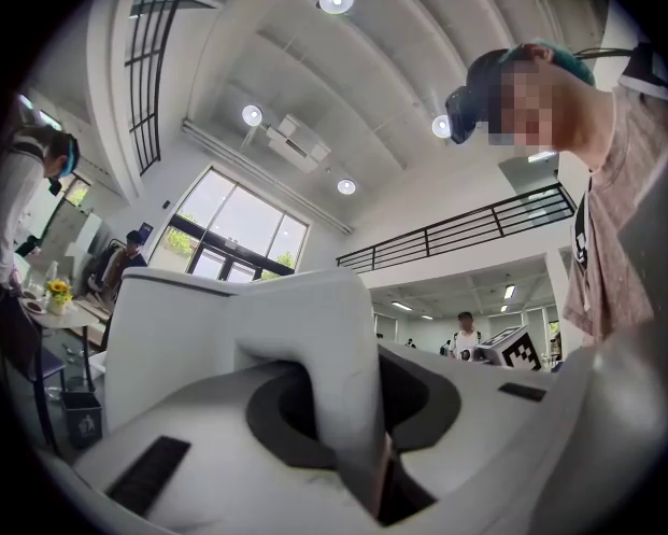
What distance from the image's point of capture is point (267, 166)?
12.145 ft

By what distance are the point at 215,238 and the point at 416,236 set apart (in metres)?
4.536

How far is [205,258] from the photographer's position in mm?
3074

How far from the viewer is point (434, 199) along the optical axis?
326.9cm

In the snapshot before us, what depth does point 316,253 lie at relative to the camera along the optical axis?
4.780 m

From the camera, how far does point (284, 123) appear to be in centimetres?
274.4

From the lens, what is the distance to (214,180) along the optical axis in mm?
3227

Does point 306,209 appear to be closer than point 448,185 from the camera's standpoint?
No

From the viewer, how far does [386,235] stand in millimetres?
4035

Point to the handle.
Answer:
(341, 369)

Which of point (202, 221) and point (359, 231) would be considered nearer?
point (202, 221)

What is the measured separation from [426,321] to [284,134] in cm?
722.7

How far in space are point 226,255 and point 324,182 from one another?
3433 millimetres

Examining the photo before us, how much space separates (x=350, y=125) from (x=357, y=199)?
2348 millimetres

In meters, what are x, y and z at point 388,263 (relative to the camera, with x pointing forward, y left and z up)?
(3.730, -1.310, 0.100)

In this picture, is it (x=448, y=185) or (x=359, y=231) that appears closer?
(x=448, y=185)

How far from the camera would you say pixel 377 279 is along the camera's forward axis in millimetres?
3692

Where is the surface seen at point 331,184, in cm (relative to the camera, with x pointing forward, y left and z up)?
(468.3, 8.8, 257.3)
